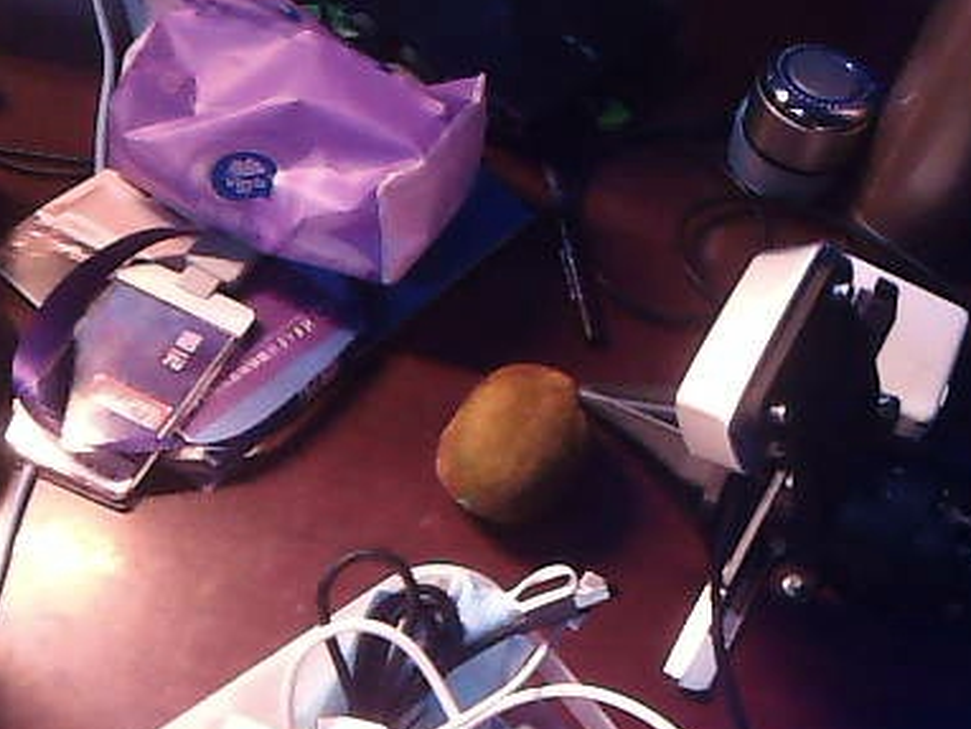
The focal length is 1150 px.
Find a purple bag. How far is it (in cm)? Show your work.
Pixel: (265, 130)
Endpoints: (244, 241), (335, 39)
Span in the image = √((335 - 244)² + (241 - 39)²) = 222 px
Actual span ≈ 9.5 cm
Depth = focal length × actual span / span in the image = 1150 × 9.5 / 222 = 49.2 cm
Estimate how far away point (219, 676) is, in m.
0.447
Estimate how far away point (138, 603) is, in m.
0.455
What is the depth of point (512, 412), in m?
0.475
